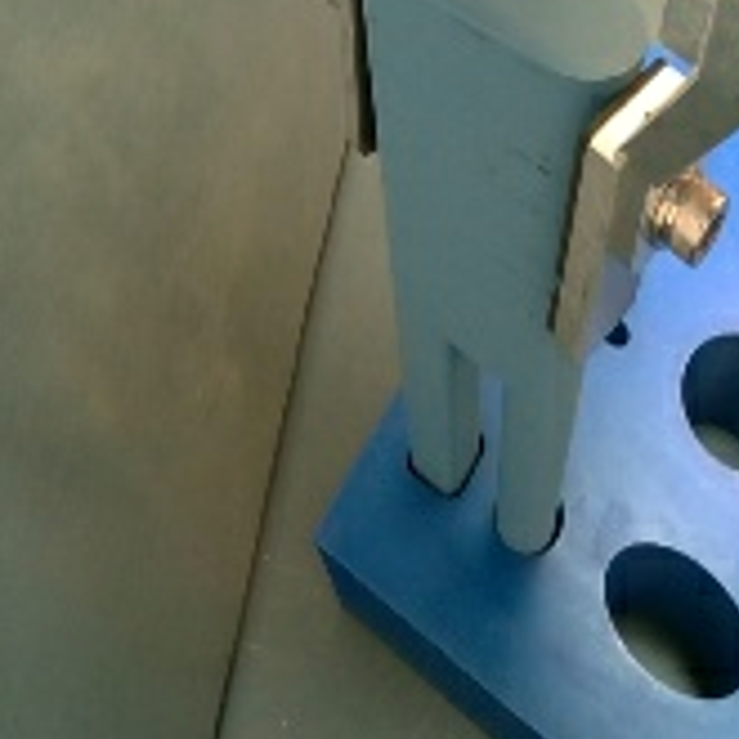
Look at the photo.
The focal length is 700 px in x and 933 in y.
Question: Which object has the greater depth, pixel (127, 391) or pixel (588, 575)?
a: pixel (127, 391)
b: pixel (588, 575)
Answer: a

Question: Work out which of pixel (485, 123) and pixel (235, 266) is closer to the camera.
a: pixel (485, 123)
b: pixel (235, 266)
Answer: a

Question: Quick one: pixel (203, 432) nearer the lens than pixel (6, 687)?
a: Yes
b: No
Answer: b

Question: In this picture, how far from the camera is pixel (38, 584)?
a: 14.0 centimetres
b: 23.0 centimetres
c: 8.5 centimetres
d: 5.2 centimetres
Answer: b

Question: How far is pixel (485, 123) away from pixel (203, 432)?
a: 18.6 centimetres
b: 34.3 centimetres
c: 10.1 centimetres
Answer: a

